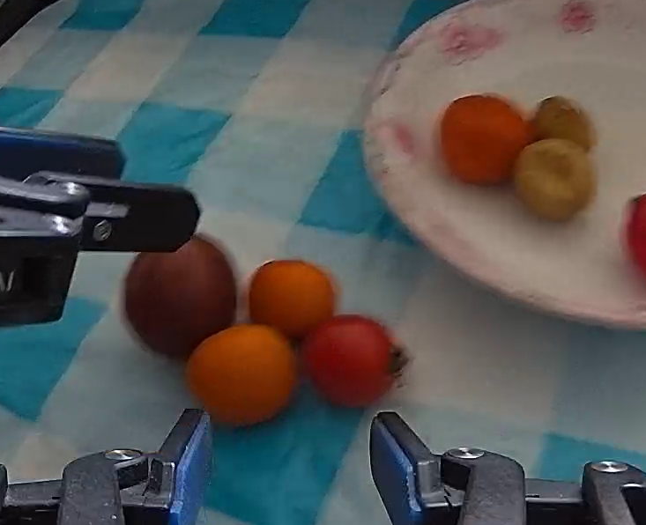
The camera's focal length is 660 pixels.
Kindly provide the distance between the point at (220, 304) and the red tomato at (349, 358). I need it in millimetres. Digits only. 45
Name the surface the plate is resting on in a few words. A teal and white checked cloth
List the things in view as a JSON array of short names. ["dark purplish-brown fruit", "orange fruits", "red fruits", "yellowish-tan round items", "white plate with pink floral pattern", "checked cloth", "black and blue gripper parts"]
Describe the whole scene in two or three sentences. Several small round fruits sit on a checked cloth: a dark purplish-brown one, two orange ones and a red one. To the upper right, a white plate with pink floral decoration holds an orange fruit, two yellowish-tan round items and part of a red one. Black and blue gripper parts show at the bottom and left of the view.
